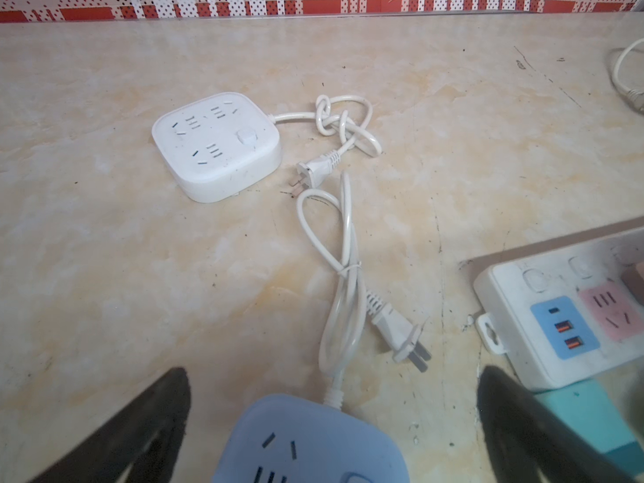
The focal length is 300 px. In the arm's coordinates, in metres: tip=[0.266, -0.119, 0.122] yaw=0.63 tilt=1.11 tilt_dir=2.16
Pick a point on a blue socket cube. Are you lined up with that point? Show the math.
Blue socket cube: pixel (316, 439)
Going straight down, the gripper lands at: (320, 413)
Error right in the image ≈ -0.002 m
Error up in the image ≈ -0.011 m
Image right, in the arm's axes = (cos(yaw), sin(yaw)) = (cos(0.63), sin(0.63)) = (0.808, 0.589)
Image up, in the arm's axes = (-sin(yaw), cos(yaw)) = (-0.589, 0.808)
Move = error right × image right + error up × image up = -0.002 × (0.808, 0.589) + (-0.011) × (-0.589, 0.808) = (0.005, -0.010) m
Goal = tip + move = (0.266, -0.119) + (0.005, -0.010) = (0.271, -0.129) m
Distance to move = √(0.005² + (-0.010)²) = 0.011 m
Lined up (within 0.02 m)? 0.011 < 0.02, so yes
